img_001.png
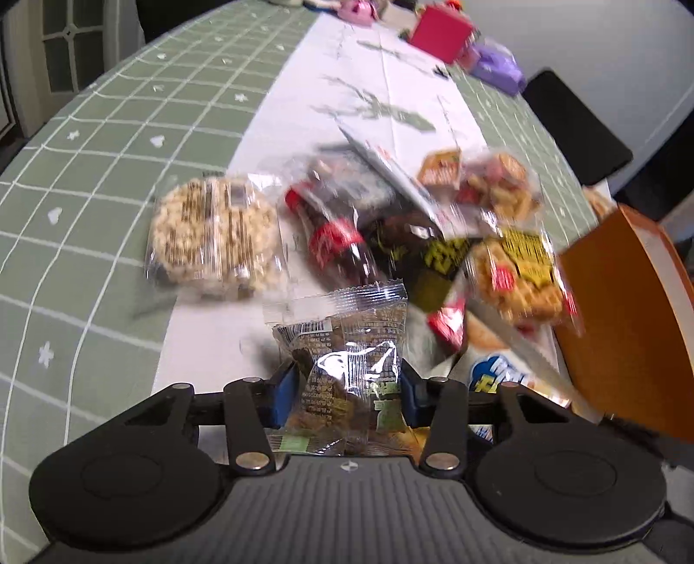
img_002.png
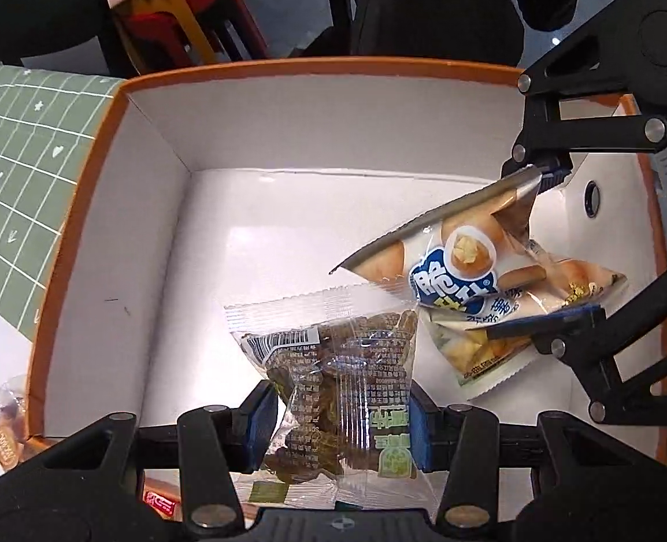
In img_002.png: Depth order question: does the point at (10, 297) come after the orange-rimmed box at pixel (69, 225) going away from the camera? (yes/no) Yes
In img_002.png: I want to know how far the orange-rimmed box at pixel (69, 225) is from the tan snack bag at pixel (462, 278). 7.6 in
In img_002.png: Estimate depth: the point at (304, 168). 12.1 in
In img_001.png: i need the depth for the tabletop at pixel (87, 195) 6.7 in
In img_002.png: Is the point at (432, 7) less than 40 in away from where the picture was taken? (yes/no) Yes
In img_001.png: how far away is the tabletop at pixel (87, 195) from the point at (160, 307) 4.6 in
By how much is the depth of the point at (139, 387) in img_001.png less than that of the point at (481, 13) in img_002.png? 14.2 in
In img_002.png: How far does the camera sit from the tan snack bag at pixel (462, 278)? 6.4 in
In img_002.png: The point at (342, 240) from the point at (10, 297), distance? 12.5 in
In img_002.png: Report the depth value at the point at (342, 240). 11.4 in
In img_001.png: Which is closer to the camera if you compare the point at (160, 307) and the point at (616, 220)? The point at (160, 307)
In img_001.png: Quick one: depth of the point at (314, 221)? 7.6 in
